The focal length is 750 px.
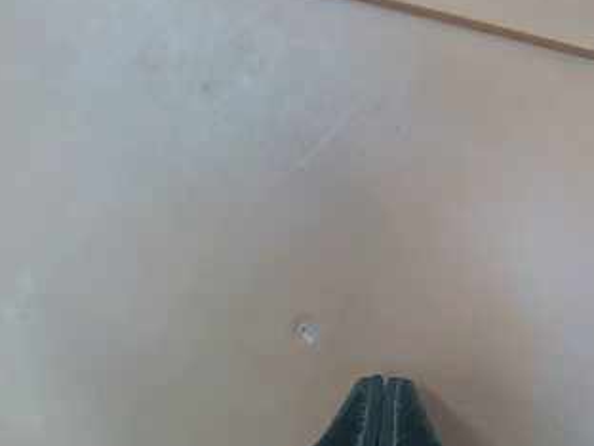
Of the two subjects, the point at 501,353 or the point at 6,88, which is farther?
the point at 6,88

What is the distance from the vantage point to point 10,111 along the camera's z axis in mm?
160

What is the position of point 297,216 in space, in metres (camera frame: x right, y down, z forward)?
(0.001, -0.001, 0.148)

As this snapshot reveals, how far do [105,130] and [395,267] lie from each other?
0.206 ft

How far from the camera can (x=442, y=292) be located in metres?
0.142

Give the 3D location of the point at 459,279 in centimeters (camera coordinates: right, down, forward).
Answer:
(3.1, 1.1, 14.2)

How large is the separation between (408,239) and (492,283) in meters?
0.018

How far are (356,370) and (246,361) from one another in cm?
2.2

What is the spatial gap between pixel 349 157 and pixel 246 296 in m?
0.034

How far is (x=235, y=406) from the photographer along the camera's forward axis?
14.9cm

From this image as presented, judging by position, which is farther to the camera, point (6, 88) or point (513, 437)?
point (6, 88)

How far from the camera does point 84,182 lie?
0.513 ft

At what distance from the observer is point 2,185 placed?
0.523ft

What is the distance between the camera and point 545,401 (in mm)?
138

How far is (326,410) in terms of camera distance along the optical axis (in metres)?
0.145

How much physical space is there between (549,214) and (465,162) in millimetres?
19

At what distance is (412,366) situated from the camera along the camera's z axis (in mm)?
143

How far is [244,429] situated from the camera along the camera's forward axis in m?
0.148

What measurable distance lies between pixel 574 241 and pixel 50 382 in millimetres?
107

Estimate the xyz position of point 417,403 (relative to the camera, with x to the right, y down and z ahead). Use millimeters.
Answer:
(21, 31, 125)
